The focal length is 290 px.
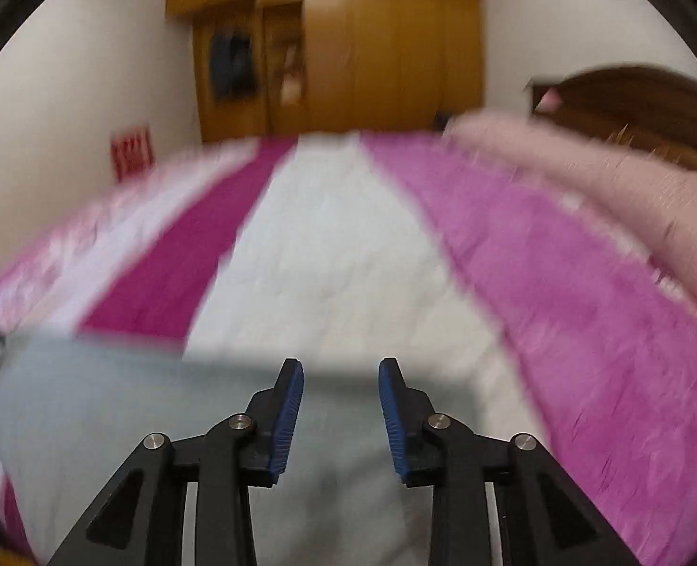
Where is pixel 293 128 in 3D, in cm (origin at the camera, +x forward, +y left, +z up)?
(242.1, 50.8, 146.1)

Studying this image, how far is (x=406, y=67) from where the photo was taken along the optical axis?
6.456 ft

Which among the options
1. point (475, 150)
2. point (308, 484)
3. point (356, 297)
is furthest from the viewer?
point (475, 150)

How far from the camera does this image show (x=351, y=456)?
14.6 centimetres

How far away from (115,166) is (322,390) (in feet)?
7.718

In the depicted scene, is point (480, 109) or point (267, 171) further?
point (480, 109)

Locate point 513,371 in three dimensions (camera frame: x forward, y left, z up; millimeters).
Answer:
(185, -125, -66)

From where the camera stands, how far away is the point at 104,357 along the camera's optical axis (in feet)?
0.627

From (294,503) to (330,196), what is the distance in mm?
450

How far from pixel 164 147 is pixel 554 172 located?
2.904 meters

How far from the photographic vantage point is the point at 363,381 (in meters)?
0.190

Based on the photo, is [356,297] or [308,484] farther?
[356,297]

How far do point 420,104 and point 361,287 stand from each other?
2.542 metres

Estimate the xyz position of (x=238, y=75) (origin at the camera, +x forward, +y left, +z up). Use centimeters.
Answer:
(226.6, 111.8, 216.5)

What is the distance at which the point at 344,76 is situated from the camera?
2.050m

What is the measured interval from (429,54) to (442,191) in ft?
7.669

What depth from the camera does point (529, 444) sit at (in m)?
0.061

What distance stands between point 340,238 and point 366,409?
23.0 cm

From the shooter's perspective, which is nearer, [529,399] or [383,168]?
[529,399]

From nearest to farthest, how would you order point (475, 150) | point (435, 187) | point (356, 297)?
point (356, 297) → point (435, 187) → point (475, 150)

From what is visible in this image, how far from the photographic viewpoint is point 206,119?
2608 mm

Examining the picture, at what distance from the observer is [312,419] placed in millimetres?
166

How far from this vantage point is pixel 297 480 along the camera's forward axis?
13.3 centimetres
